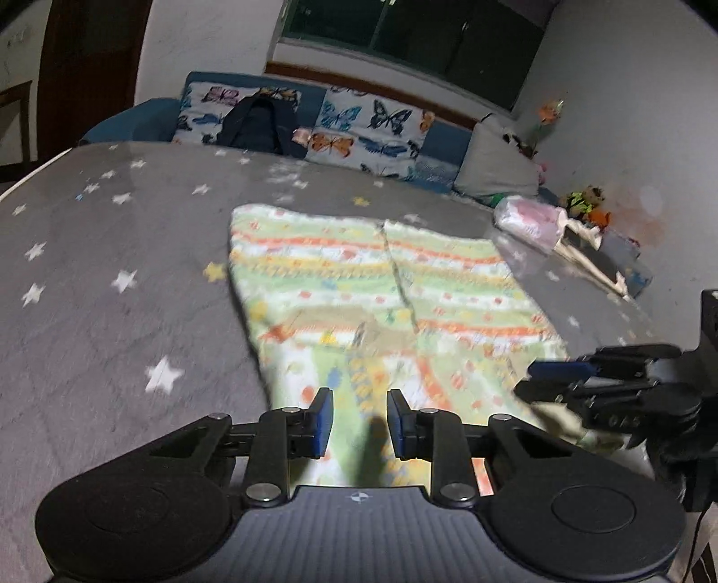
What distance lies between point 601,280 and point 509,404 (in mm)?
545

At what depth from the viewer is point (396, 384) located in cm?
20.1

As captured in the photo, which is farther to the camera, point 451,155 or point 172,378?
point 451,155

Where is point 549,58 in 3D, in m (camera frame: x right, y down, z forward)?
(1.585, -2.165, 1.831)

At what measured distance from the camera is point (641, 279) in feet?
4.161

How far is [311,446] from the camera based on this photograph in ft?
0.336

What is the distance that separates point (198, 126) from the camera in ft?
4.070

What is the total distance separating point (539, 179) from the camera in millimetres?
1894

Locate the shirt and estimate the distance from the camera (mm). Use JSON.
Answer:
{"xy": [382, 286], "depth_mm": 299}

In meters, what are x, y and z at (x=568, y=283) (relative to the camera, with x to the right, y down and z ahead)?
(0.344, -0.054, 0.478)

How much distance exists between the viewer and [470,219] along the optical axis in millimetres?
527

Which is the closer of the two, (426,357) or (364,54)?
(426,357)

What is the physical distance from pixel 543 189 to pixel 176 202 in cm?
236.3

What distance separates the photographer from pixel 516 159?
1.786 m

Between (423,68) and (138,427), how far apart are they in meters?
2.871

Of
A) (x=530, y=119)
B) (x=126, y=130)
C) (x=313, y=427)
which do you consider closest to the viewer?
(x=313, y=427)

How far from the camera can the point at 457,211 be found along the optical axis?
534mm

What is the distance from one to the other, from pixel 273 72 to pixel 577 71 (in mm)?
2204
